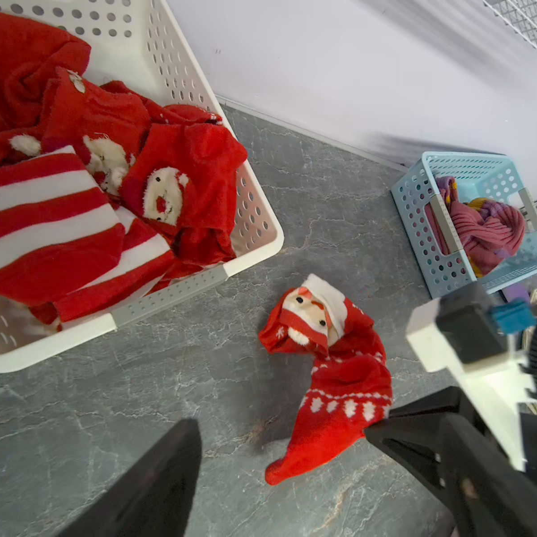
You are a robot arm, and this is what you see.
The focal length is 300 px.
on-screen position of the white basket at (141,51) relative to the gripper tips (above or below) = above
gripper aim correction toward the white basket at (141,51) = left: 19.4 cm; up: 13.6 cm
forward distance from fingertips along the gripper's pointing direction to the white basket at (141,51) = 34.3 cm
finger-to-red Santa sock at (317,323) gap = 19.2 cm
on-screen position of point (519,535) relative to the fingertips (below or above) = below
